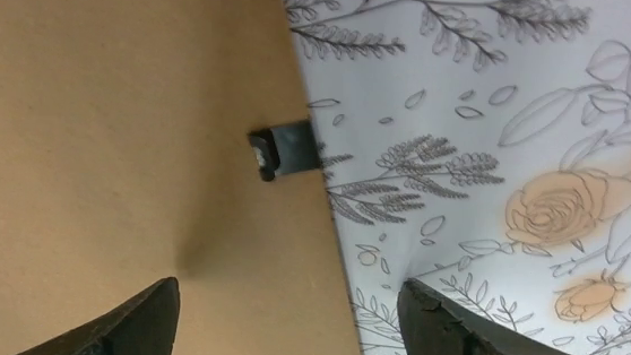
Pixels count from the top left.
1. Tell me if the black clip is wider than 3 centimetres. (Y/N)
N
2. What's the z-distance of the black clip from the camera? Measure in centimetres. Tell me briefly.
13 centimetres.
